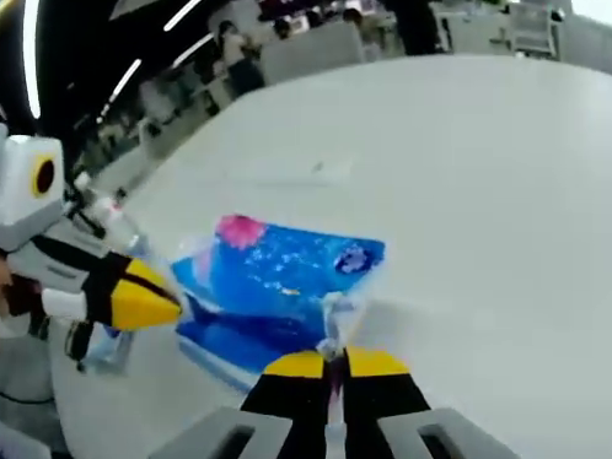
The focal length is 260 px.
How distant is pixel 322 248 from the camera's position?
16.1cm

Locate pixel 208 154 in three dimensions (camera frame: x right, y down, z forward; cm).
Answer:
(-24.1, -18.4, 58.9)

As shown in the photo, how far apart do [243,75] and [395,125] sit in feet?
11.425

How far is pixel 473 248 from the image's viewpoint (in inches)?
6.63

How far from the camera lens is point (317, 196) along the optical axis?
0.944ft

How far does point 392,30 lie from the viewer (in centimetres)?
218.1

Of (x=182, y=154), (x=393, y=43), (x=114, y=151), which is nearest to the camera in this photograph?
(x=182, y=154)

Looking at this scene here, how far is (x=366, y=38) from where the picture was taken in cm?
220.8

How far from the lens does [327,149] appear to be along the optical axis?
0.355 meters

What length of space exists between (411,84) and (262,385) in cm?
54.5

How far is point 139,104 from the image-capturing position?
3.768 metres

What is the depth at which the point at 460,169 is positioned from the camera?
0.747 ft

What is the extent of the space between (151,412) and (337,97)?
2.016 feet

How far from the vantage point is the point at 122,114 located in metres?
3.706

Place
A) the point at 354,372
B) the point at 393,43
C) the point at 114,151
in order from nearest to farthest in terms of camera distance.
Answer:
the point at 354,372, the point at 393,43, the point at 114,151

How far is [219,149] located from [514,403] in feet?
2.139

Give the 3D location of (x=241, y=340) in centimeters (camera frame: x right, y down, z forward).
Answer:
(-4.0, 6.6, 14.3)

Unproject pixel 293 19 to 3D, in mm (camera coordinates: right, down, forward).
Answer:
(-241, -2725, 2559)

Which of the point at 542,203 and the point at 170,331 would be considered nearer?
the point at 542,203

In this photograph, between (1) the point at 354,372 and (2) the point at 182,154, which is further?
(2) the point at 182,154

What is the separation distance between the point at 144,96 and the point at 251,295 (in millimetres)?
5359

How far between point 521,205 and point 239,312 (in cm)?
23.9

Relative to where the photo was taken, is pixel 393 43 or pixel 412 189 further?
pixel 393 43
